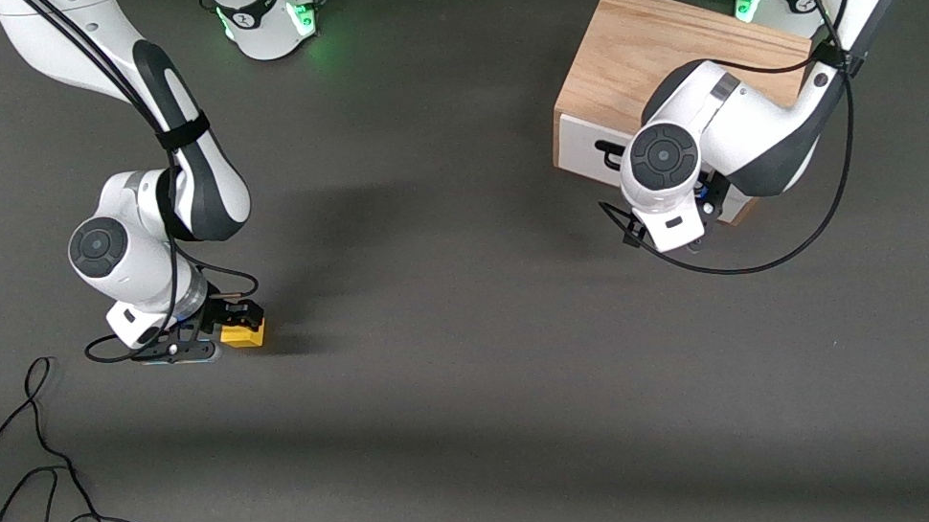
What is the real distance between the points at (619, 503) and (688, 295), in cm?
35.3
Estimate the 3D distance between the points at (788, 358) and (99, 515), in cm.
112.3
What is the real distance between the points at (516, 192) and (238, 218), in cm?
49.7
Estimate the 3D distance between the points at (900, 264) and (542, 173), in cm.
63.4
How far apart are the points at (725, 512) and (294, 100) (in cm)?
105.8
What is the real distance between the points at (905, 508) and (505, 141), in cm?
87.6
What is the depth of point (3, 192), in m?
1.192
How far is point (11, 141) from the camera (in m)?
1.234
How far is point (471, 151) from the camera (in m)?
1.177
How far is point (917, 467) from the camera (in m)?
0.951
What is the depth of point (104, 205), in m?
0.744
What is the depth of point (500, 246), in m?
1.110
